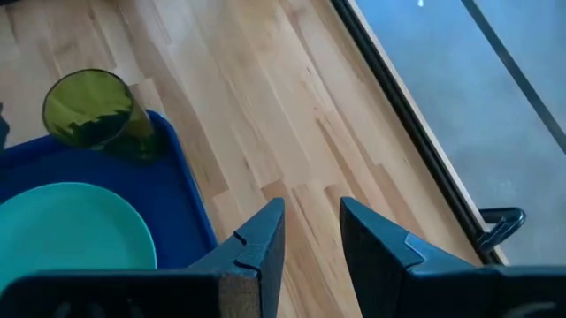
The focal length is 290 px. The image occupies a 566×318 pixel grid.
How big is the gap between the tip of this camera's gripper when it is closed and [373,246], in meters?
0.036

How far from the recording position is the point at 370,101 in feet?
1.700

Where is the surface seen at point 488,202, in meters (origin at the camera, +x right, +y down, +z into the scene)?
(0.993, 0.209, 1.413)

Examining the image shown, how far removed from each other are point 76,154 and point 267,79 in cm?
32.8

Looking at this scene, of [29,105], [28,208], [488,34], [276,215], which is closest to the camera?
[276,215]

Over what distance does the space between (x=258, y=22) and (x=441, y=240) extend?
0.500 metres

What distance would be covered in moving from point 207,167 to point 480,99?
1.639 m

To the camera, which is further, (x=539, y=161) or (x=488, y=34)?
(x=488, y=34)

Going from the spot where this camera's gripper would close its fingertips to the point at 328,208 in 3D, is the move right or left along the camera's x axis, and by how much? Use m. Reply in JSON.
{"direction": "right", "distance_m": 0.055}

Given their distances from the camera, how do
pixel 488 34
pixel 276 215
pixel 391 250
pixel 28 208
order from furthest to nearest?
1. pixel 488 34
2. pixel 28 208
3. pixel 276 215
4. pixel 391 250

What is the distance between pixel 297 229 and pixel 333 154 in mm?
139

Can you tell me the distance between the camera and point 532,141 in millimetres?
1525

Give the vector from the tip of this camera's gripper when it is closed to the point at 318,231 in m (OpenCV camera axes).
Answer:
(0.039, 0.095, 0.348)

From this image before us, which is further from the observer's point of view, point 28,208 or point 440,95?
point 440,95

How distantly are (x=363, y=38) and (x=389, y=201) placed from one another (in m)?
0.304

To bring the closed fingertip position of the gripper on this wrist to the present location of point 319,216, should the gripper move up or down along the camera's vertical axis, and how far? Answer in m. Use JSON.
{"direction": "down", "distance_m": 0.072}

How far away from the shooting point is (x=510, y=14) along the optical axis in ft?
5.603

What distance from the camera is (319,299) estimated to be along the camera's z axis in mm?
434

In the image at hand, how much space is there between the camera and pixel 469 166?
56.95 inches

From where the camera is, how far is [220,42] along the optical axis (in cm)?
51.6

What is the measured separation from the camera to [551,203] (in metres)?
1.453

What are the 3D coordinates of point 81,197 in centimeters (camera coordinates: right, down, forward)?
(-29.5, 5.3, 40.9)

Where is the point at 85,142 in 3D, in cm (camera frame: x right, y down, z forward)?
(-22.4, -2.0, 31.5)

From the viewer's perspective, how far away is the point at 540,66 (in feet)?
5.390

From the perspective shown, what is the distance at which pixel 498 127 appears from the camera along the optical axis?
1.521 meters

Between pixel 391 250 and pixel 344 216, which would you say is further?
pixel 344 216

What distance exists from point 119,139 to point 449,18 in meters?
1.927
